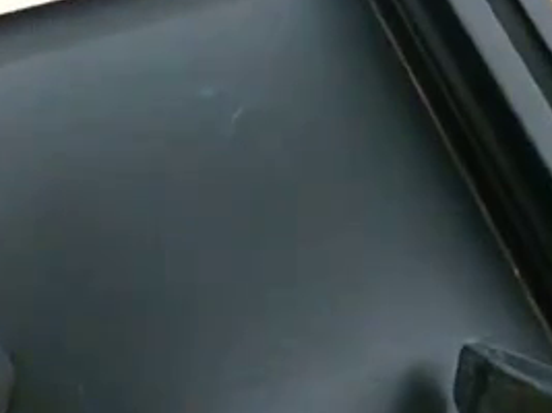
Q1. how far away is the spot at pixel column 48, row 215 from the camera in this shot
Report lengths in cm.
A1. 10.7 cm

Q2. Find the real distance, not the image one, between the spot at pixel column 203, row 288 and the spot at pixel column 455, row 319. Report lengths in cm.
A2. 4.3 cm

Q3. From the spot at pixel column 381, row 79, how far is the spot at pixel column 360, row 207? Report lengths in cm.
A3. 2.7 cm

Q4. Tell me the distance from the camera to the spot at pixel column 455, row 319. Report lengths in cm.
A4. 11.7 cm

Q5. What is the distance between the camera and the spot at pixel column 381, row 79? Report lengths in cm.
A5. 13.1 cm

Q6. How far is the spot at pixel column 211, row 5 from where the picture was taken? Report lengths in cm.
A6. 12.9 cm

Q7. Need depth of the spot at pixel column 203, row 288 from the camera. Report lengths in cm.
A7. 10.9 cm

